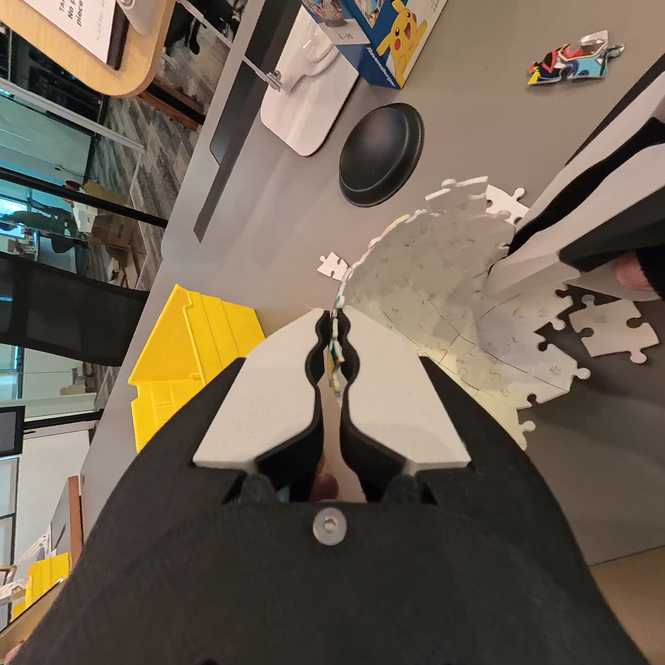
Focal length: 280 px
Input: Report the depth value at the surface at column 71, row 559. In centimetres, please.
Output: It's 106 cm away.
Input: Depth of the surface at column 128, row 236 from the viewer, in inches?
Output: The depth is 132 in.
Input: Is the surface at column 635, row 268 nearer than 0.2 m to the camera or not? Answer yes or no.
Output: yes
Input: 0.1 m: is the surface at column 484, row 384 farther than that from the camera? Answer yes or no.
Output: yes
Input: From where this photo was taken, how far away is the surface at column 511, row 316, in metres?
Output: Maybe 0.17 m.
